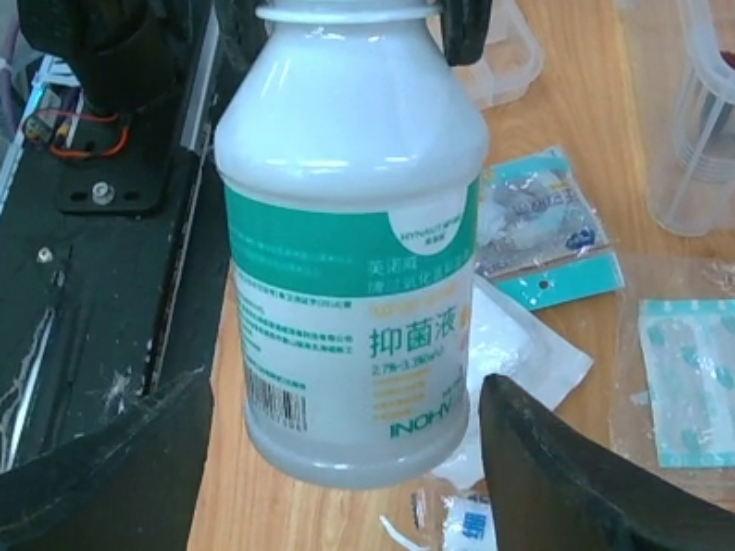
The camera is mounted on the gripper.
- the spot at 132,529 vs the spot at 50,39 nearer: The spot at 132,529
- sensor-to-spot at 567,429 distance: 11cm
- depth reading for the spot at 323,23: 10cm
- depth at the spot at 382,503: 35cm
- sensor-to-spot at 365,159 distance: 10cm
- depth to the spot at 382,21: 10cm
